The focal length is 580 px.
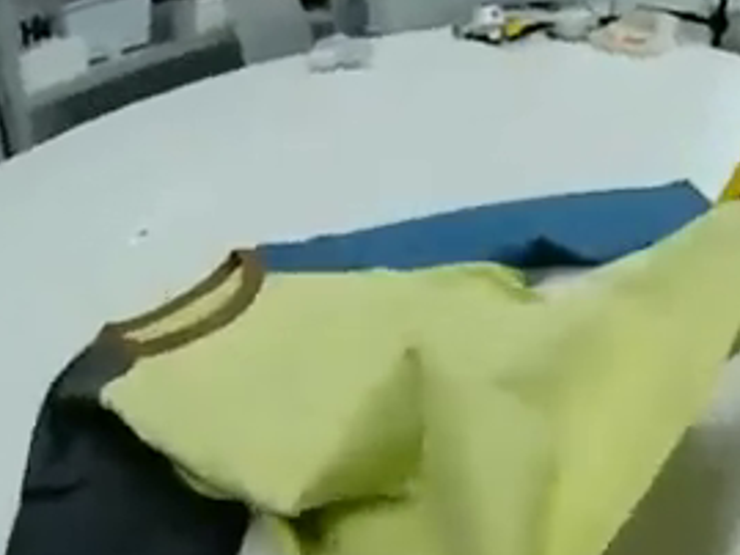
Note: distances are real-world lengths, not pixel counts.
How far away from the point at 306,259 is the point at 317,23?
2358 mm

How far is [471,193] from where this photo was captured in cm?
55.6

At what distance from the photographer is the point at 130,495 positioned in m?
0.277

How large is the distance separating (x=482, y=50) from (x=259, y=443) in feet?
3.865

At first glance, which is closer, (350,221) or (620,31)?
(350,221)

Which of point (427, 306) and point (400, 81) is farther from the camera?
point (400, 81)

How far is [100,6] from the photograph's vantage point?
77.67 inches

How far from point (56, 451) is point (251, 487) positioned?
0.150 m

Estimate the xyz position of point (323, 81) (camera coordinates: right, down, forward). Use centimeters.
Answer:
(-9.9, -35.4, 102.1)

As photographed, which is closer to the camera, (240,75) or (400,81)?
(400,81)

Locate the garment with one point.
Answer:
[466,410]

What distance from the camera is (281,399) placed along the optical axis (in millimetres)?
312

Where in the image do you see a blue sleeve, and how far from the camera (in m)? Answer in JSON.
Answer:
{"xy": [466, 234], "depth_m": 0.483}

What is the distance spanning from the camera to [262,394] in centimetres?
31.7

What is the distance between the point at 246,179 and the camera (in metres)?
0.626

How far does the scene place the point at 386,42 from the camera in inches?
53.71

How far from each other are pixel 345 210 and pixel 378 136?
0.214 metres

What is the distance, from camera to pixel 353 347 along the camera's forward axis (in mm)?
354

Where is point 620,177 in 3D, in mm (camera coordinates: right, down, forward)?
(265, -117, 591)
